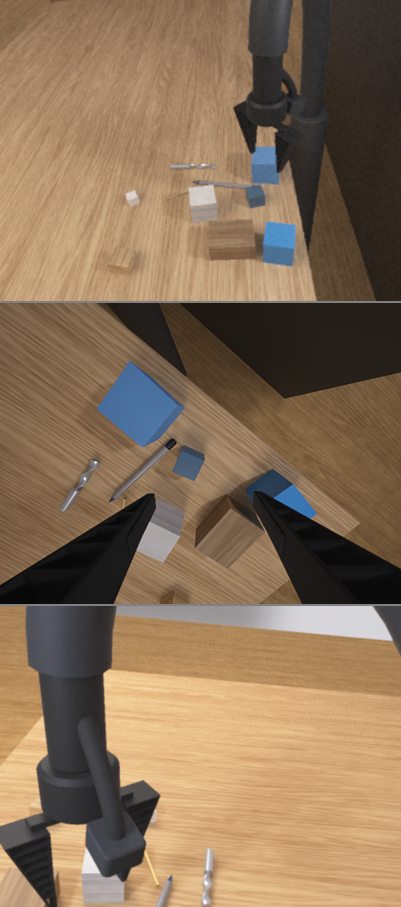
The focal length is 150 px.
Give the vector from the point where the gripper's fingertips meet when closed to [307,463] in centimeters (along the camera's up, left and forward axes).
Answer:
(-3.1, -66.1, 81.8)

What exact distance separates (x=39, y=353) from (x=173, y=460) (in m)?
0.205

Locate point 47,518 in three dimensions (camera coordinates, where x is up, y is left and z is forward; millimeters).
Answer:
(-103, 243, 233)

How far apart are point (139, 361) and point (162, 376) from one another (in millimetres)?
32

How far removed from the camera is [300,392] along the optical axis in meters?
0.671

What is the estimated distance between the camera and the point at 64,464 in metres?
0.210

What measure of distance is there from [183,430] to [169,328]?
839mm

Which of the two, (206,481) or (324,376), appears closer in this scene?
(206,481)

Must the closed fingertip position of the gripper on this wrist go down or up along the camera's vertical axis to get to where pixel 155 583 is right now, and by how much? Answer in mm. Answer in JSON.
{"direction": "down", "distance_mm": 203}

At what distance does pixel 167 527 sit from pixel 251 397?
0.830 m

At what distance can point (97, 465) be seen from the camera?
20.2 centimetres

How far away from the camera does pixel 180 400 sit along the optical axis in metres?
0.185

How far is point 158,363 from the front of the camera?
176 millimetres

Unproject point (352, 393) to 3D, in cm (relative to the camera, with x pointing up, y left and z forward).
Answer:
(33.0, -83.7, 80.8)

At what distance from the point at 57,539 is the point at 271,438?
947mm

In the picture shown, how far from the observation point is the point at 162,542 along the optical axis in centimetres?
18.1

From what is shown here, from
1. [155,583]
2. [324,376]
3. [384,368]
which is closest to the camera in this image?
[155,583]

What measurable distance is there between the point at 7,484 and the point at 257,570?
1.362 ft

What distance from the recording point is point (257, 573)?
0.250 metres

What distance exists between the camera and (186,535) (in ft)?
0.770

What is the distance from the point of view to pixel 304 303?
1.152 feet

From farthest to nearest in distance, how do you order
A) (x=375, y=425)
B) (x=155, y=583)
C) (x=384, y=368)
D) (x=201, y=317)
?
(x=375, y=425)
(x=201, y=317)
(x=384, y=368)
(x=155, y=583)

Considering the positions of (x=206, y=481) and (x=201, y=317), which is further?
(x=201, y=317)

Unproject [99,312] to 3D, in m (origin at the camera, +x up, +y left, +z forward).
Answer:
(0.159, 0.113, 0.165)

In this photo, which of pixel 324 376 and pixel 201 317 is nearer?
pixel 324 376

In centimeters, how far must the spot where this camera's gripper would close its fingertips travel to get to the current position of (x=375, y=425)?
127.0
